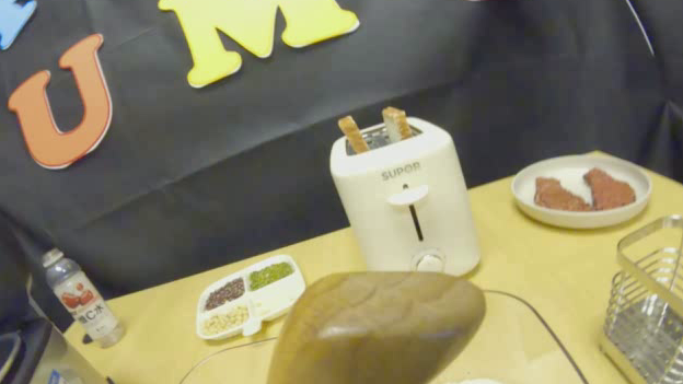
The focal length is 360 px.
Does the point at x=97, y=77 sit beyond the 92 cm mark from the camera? nope
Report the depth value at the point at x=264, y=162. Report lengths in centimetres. around 66.0 cm
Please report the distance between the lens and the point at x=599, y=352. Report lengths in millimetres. around 195 mm
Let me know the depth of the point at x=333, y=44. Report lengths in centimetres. around 62.6 cm
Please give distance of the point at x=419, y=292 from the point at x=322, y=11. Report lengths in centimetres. around 70.2 cm
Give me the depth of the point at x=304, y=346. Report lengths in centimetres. around 6.1 cm
